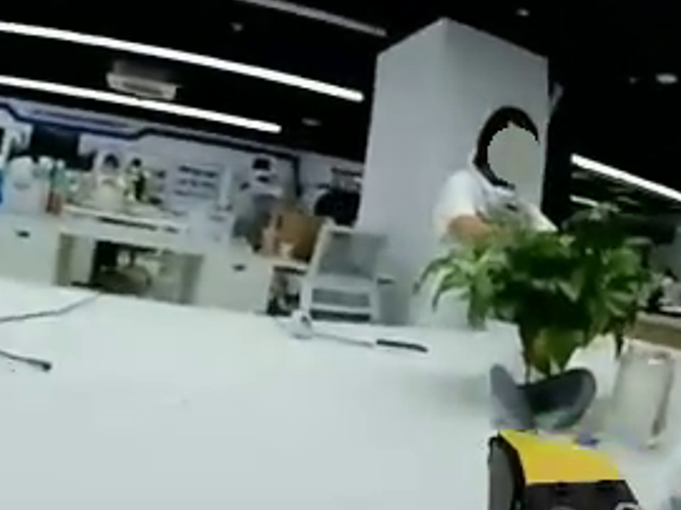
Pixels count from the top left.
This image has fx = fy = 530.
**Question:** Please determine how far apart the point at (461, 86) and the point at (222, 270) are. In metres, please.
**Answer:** 1.96 m

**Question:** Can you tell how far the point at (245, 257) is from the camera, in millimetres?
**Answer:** 2867 mm

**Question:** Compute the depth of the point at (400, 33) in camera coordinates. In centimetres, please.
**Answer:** 382 cm

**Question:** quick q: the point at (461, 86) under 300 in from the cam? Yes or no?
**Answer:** yes

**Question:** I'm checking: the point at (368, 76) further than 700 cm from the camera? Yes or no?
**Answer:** no

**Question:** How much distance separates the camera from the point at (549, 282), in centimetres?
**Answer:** 77 cm

